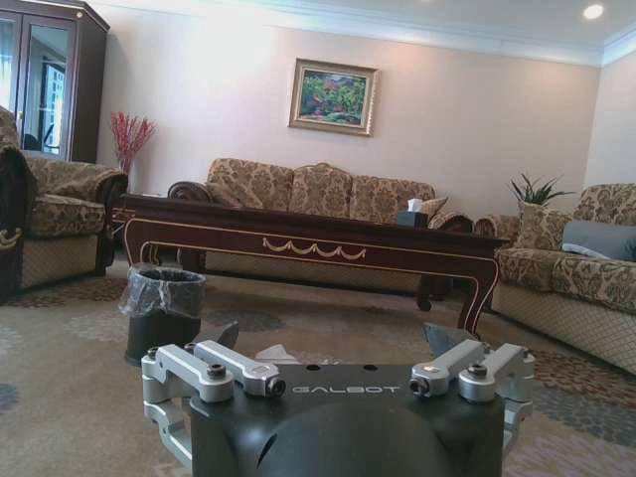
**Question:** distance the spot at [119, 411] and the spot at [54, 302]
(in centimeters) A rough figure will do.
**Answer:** 108

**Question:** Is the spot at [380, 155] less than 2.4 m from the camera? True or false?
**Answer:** False

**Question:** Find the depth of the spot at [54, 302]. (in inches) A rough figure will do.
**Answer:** 67

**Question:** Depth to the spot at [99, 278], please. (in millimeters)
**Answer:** 2307

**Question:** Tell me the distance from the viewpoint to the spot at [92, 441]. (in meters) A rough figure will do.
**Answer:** 0.77

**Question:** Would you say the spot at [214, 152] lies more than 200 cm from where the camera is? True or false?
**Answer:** True

